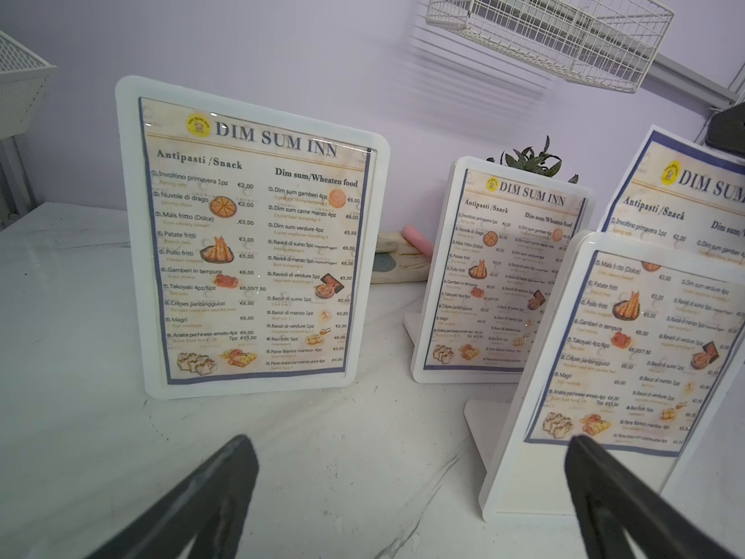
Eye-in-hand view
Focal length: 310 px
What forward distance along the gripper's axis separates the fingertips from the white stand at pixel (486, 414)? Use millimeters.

171

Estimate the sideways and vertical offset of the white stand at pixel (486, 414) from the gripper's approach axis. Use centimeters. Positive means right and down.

+7.5, +18.3

